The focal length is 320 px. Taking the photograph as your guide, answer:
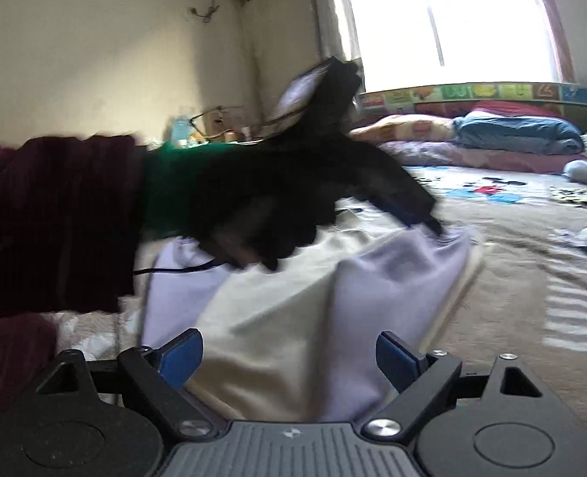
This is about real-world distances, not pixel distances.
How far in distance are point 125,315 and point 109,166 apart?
19.1 centimetres

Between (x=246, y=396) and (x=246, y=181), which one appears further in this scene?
(x=246, y=181)

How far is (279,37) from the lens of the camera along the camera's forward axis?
6.820ft

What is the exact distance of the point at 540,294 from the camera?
0.777 feet

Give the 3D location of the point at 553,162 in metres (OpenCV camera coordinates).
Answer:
(0.946, -0.295, 0.872)

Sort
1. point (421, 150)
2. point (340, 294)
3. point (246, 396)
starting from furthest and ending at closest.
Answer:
point (421, 150) → point (340, 294) → point (246, 396)

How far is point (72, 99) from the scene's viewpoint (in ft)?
4.754

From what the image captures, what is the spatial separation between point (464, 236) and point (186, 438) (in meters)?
0.379

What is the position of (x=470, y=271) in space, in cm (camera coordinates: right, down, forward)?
(17.8, 3.1, 28.9)

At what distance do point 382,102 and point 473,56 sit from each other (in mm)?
642

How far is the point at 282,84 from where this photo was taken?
2238 mm

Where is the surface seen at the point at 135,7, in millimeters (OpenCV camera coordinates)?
(-1066, -1618, 1596)

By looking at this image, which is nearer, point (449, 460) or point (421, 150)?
point (449, 460)

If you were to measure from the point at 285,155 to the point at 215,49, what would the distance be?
2.416 meters

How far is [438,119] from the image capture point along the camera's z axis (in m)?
1.303

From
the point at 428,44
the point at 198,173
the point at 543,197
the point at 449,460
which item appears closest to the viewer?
the point at 449,460

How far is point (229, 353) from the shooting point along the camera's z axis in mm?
226

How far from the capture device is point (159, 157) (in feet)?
0.709

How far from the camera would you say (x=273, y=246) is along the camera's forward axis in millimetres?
232

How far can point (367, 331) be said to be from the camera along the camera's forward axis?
218mm

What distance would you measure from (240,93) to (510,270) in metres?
2.426

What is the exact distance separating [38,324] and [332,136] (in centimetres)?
41.3

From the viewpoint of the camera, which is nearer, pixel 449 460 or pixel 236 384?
pixel 449 460
